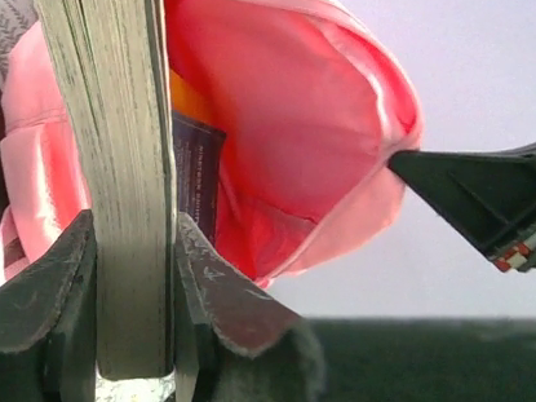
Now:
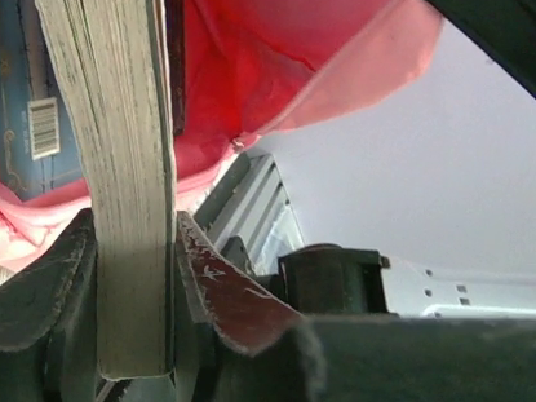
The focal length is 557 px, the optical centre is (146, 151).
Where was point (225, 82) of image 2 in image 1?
[242, 242]
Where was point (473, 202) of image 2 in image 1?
hidden
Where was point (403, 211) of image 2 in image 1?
hidden
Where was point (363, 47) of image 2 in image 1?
[353, 202]
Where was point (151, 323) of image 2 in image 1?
moved
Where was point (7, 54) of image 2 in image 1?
hidden
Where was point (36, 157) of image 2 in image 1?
hidden
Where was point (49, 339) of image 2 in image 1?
on the gripper
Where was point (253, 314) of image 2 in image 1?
on the gripper
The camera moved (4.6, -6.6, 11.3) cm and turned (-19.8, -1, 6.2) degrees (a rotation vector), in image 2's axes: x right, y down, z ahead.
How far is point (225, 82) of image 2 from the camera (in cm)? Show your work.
Match in image 1: (242, 242)
Lens distortion: small
Without the rotation = (242, 242) rotated by (19.8, 1, -6.2) degrees = (252, 36)
Shift in y = 36 - 82 = -46 px
Pixels from centre = 36 - 151 = -115 px
Depth = (focal length * move down - pixels from centre * move ahead) / shift = (557 * (-6.6) - (-115) * 11.3) / (-46) = (-3676.2 - (-1299.5)) / (-46) = -2376.7 / (-46) = 51.7 cm
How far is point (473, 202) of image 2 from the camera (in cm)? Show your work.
Match in image 1: hidden, so can't triangulate
Estimated depth ~ 69.7 cm
